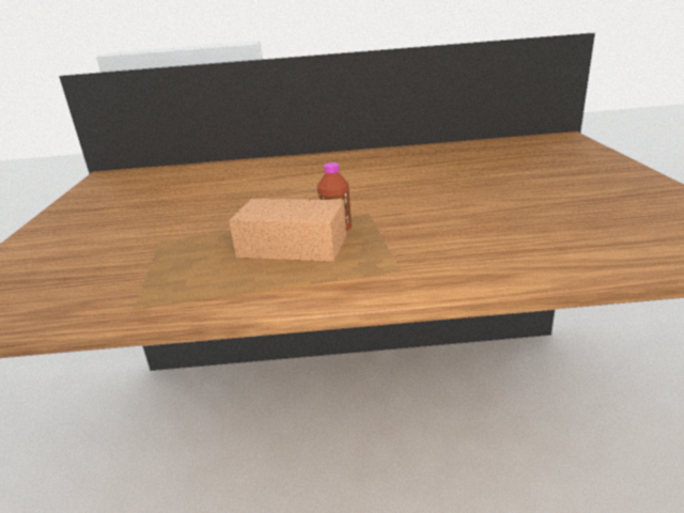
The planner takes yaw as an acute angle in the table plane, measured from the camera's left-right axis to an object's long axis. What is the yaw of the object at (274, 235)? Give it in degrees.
13
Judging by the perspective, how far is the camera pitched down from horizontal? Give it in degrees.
27
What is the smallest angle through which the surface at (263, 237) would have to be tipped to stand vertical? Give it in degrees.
0
